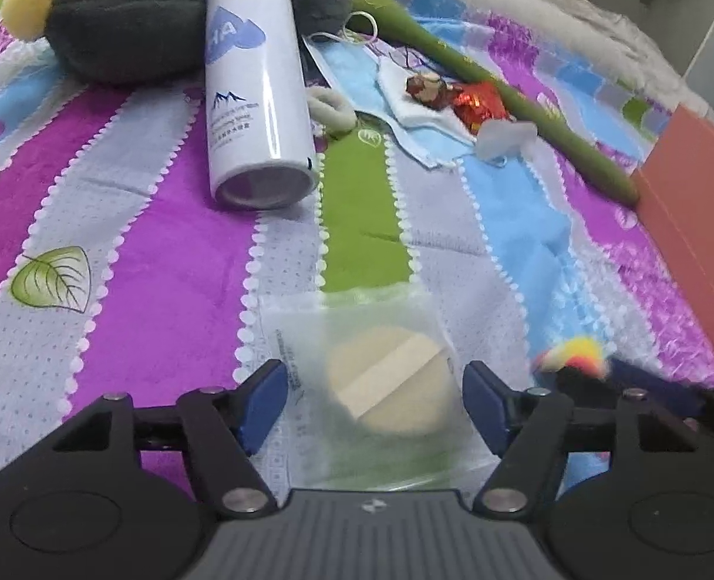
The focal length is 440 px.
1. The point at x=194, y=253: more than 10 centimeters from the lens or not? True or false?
True
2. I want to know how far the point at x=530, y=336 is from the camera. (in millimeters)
223 millimeters
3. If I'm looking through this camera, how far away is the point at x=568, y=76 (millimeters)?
569 millimeters
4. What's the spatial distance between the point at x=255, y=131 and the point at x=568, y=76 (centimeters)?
57.9 centimeters
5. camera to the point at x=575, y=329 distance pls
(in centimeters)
24.4 centimeters
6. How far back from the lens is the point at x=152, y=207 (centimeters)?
21.9 centimeters
